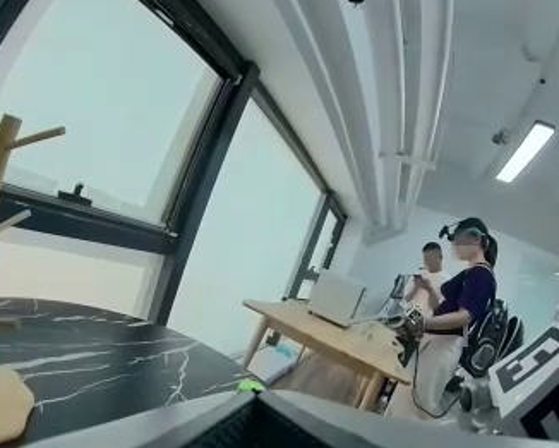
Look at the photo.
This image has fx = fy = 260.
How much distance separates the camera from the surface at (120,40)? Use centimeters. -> Approximately 69.0 centimeters.
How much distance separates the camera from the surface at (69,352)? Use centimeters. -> Approximately 33.9 centimeters.
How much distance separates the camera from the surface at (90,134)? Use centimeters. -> Approximately 70.9 centimeters.
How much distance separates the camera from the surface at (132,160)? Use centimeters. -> Approximately 87.5 centimeters.
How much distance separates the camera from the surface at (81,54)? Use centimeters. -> Approximately 60.1 centimeters.
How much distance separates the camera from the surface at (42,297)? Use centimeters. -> Approximately 62.8 centimeters.
